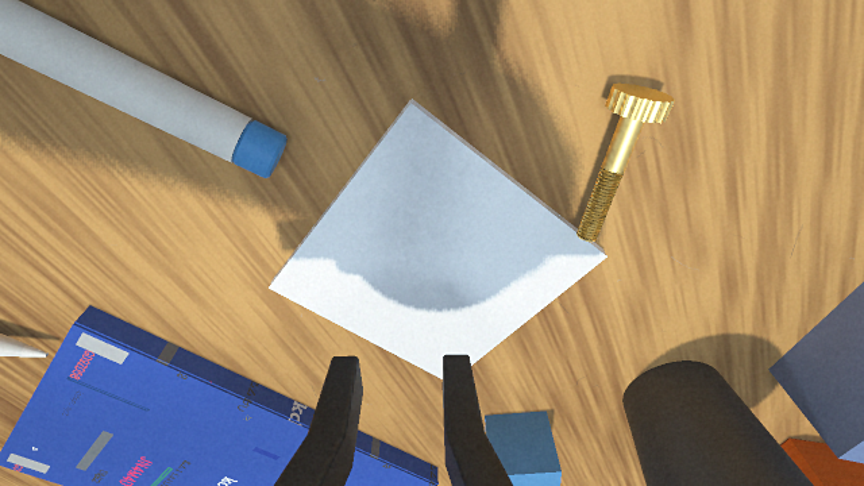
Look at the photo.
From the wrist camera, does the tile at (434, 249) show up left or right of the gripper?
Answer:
right
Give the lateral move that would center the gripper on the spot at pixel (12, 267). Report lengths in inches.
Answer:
6.6 in to the left
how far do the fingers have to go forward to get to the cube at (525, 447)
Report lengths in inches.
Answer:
1.5 in
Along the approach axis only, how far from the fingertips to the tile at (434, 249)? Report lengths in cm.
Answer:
5.1 cm
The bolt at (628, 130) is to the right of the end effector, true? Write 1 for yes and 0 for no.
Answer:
1
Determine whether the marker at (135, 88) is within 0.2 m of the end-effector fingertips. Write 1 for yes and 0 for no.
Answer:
1
